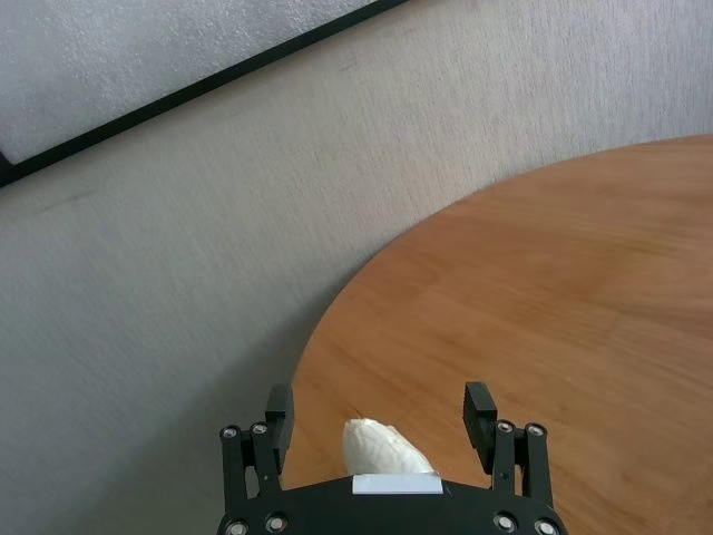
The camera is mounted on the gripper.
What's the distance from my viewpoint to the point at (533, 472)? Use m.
That's 0.130 metres.
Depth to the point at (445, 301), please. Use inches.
I'd say 16.3 inches.
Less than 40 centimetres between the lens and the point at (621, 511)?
yes
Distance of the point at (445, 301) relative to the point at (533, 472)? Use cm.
About 28.9 centimetres.
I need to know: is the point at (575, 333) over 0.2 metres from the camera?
yes
